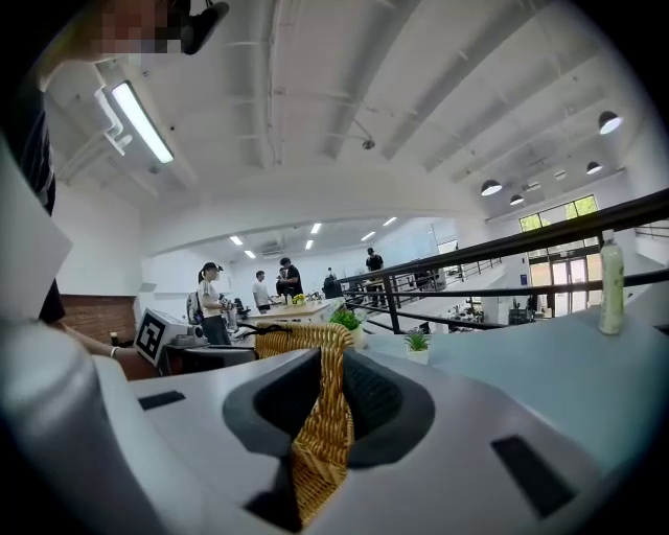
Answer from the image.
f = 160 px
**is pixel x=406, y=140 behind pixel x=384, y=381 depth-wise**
Yes

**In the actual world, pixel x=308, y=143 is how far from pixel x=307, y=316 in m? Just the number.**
2.98

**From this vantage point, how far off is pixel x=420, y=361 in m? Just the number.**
0.32

